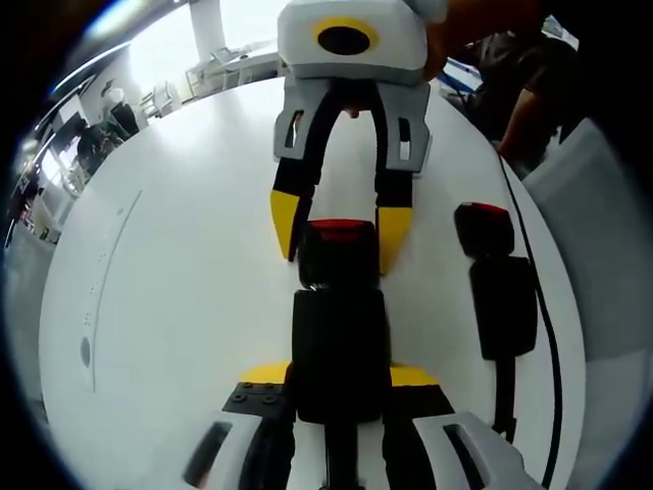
Measured from the camera, the closer of the point at (430, 286) and the point at (414, 201) is the point at (430, 286).
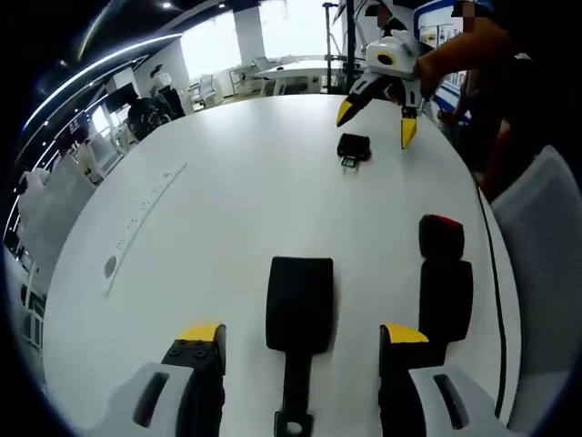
Measured from the camera, the closer of the point at (302, 158) and the point at (357, 272) is the point at (357, 272).
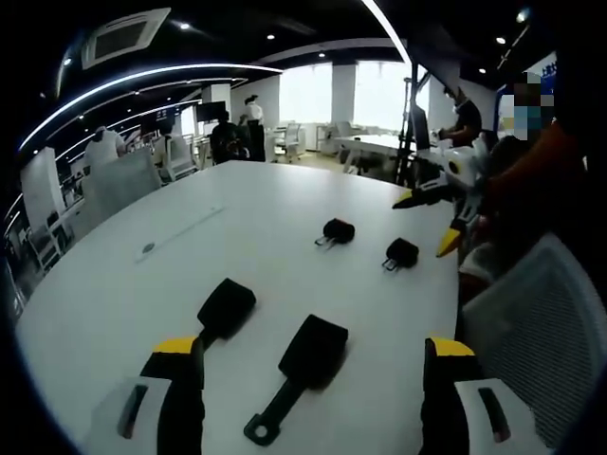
Measured from the camera, the closer of the point at (200, 198) and the point at (193, 164) is the point at (200, 198).
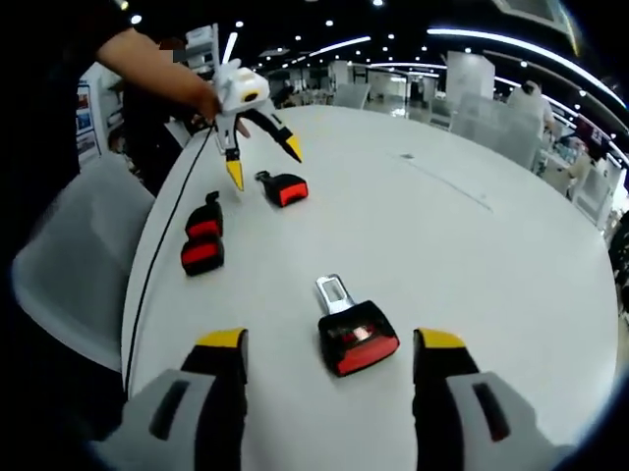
Measured from the camera, the closer of the point at (168, 291) and the point at (314, 337) is the point at (314, 337).
